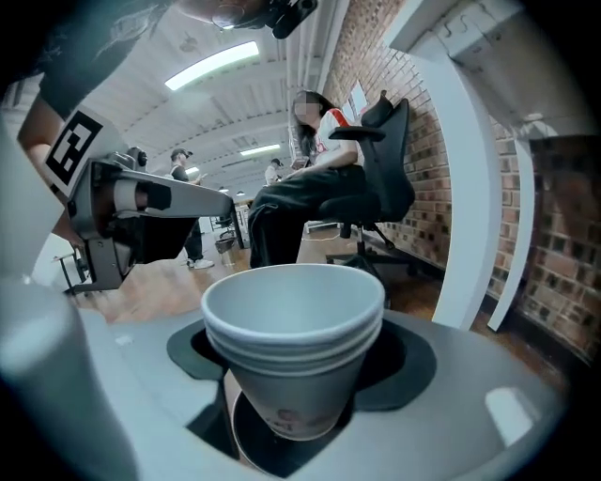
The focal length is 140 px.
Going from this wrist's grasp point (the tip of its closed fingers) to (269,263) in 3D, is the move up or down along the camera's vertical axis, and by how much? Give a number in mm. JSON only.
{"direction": "down", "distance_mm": 86}

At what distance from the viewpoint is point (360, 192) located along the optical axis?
0.560 m

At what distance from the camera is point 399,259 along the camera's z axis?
2.494 ft

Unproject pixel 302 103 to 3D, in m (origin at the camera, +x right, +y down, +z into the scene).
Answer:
(0.026, -0.753, 0.650)

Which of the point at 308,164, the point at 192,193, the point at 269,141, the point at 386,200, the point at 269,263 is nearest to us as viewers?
the point at 192,193

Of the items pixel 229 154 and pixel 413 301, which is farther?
pixel 229 154

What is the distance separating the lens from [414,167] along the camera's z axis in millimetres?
652

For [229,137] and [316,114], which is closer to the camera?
[316,114]

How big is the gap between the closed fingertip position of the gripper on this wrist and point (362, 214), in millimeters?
543

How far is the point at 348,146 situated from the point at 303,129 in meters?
0.349

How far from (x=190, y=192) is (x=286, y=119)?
381.9 cm

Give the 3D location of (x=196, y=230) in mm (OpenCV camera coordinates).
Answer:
(-1247, -32, 1516)

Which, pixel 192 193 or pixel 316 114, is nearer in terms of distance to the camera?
pixel 192 193

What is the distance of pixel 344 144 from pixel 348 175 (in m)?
0.168

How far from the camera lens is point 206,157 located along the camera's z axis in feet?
12.075

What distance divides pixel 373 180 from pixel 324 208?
0.762ft

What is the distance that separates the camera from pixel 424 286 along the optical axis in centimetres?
59.2

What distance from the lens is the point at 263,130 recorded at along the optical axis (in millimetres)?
2891

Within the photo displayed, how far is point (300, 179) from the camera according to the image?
58.5cm

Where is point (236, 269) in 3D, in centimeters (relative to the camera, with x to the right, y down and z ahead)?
(-64.4, 37.2, 136.8)

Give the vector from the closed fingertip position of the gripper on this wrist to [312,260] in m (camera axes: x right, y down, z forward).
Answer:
(0.134, 0.199, 1.168)

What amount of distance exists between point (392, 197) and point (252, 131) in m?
3.599

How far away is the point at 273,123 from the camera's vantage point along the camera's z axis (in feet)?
9.279

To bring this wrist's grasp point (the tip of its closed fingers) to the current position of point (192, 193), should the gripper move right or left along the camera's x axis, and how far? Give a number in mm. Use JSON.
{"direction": "left", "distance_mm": 76}

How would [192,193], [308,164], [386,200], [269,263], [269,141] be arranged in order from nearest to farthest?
[192,193] < [386,200] < [269,263] < [308,164] < [269,141]

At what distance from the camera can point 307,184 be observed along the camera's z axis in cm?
57.4

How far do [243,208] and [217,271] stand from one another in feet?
5.437
